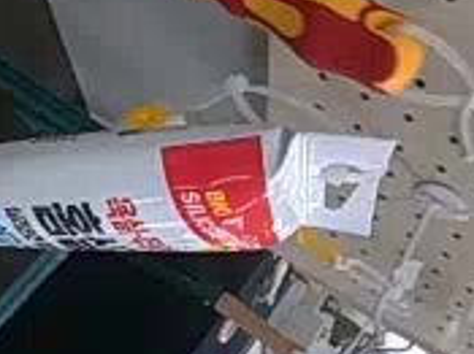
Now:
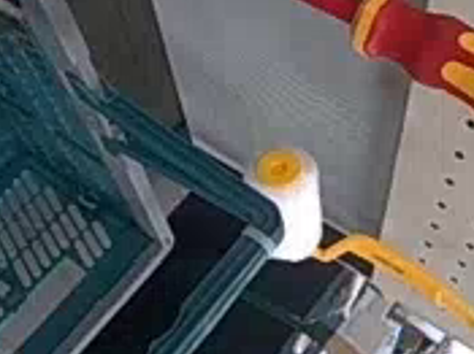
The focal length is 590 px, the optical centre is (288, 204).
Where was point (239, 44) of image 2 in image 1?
[122, 13]
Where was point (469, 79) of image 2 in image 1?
[267, 6]
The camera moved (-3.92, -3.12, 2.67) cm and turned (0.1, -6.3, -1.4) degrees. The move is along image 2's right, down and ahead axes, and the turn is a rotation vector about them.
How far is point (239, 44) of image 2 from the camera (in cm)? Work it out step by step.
In image 1: (122, 13)
Lens distortion: small
Without the rotation = (122, 13) rotated by (-0.1, 6.3, 1.4) degrees = (195, 16)
Disparity in x = 195 − 239 = -44 px
Pixels from centre = 195 − 288 = -93 px
Depth = (focal length × move right − pixels from centre × move ahead) / disparity = (590 × (-3.92) − (-93) × 2.67) / (-44) = (-2312.8 − (-248.31)) / (-44) = -2064.49 / (-44) = 46.9 cm
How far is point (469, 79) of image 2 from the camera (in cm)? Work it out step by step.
In image 1: (267, 6)
Lens distortion: small
Without the rotation = (267, 6) rotated by (-0.1, 6.3, 1.4) degrees = (337, 7)
Disparity in x = 337 − 469 = -132 px
Pixels from centre = 337 − 288 = 49 px
Depth = (focal length × move right − pixels from centre × move ahead) / disparity = (590 × (-3.92) − 49 × 2.67) / (-132) = (-2312.8 − 130.83) / (-132) = -2443.63 / (-132) = 18.5 cm
